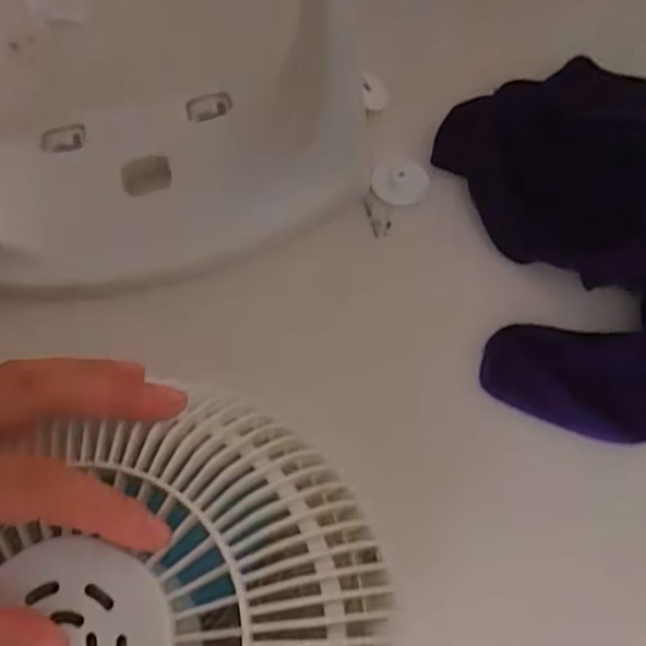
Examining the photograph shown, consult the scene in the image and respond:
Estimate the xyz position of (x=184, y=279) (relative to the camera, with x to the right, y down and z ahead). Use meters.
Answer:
(-0.086, -0.027, 0.413)

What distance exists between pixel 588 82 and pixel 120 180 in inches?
12.23

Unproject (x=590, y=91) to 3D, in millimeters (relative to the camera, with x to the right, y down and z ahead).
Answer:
(172, -149, 434)

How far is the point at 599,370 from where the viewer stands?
1.216 ft

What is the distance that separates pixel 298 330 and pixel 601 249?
0.19 m

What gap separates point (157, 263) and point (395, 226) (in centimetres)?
14.8

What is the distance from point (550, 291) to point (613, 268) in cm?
3.7

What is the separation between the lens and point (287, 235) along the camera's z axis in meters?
0.41

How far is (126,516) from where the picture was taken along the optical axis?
0.21m

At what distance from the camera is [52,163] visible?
0.42 m

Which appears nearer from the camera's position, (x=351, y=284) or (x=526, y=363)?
(x=526, y=363)

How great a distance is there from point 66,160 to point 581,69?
1.126 ft

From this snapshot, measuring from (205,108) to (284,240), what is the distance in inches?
4.69

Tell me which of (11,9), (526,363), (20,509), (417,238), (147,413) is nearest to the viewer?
(20,509)

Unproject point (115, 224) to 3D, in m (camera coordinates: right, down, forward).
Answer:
(-0.129, -0.061, 0.409)

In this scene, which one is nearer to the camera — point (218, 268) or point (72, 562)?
point (72, 562)

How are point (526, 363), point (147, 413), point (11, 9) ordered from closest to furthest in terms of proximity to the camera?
1. point (147, 413)
2. point (526, 363)
3. point (11, 9)

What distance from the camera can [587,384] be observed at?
0.37 meters

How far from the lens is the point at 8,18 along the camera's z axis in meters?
0.50

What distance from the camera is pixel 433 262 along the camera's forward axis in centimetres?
41.7

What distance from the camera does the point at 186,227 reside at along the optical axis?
407 mm

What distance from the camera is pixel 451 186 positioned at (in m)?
0.42

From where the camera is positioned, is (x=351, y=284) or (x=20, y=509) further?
(x=351, y=284)
